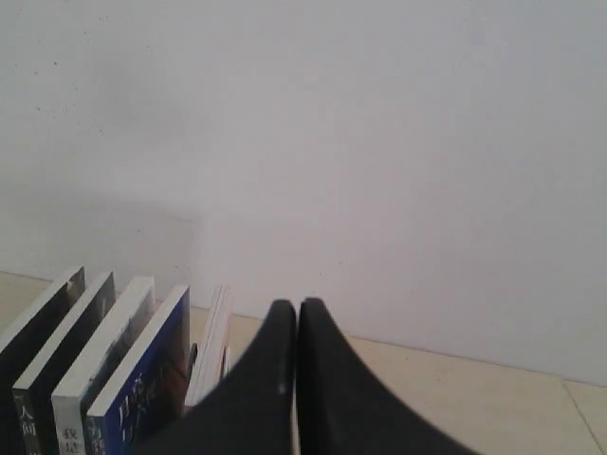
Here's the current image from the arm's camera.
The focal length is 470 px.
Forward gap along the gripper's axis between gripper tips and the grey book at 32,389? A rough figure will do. About 14 centimetres
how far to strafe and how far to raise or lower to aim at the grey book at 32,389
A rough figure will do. Left by 17 centimetres, down by 14 centimetres
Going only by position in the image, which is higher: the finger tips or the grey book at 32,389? The finger tips
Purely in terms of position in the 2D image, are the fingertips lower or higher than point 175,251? Lower
